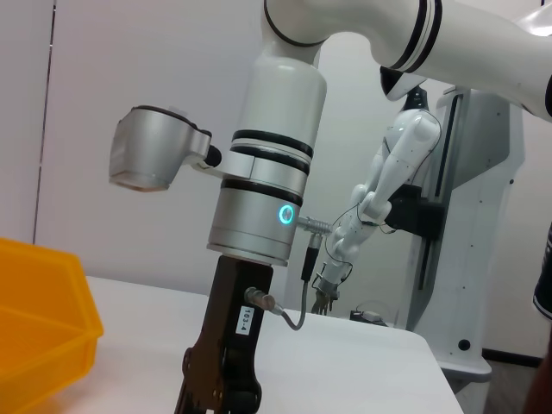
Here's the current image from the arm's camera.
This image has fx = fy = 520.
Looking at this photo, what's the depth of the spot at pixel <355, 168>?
260.1 cm

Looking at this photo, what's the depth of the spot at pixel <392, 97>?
202.5 cm

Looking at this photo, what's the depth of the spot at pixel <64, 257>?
45.3 cm

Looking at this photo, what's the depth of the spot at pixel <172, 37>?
78.1 cm

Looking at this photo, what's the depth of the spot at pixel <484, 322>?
195.4 cm

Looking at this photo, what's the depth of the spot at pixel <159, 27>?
78.0 cm

